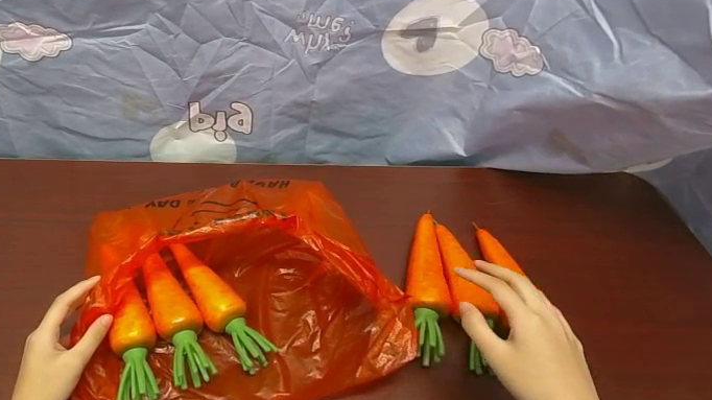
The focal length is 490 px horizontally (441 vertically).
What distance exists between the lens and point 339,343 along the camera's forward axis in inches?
20.19

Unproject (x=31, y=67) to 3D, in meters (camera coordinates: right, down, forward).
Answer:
(-0.428, -0.194, 0.574)

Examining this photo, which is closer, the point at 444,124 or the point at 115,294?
the point at 115,294

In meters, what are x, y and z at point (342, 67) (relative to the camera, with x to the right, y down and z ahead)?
(-0.017, -0.200, 0.671)

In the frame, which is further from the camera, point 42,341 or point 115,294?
point 115,294

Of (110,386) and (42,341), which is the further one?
(110,386)

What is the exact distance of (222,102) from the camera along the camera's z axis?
2.222 feet

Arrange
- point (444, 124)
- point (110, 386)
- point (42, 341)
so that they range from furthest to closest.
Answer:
point (444, 124)
point (110, 386)
point (42, 341)

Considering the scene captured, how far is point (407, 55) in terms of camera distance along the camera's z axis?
2.241ft

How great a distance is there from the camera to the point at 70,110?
63.9cm

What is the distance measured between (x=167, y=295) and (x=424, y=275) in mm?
264

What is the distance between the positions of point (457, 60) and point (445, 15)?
0.253ft

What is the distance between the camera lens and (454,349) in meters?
0.530

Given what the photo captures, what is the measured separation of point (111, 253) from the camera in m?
0.494

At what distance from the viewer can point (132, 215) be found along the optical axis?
523 mm

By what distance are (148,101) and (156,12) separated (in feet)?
0.505

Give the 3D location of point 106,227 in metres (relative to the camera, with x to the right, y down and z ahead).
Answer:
(-0.275, 0.037, 0.510)

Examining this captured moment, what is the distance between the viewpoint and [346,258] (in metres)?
0.484

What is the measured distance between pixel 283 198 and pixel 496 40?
1.150 ft

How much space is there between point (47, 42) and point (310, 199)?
40.7 cm

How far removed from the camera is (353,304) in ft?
1.798

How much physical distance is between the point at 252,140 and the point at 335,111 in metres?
0.137

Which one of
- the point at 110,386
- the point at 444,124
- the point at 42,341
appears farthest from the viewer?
the point at 444,124
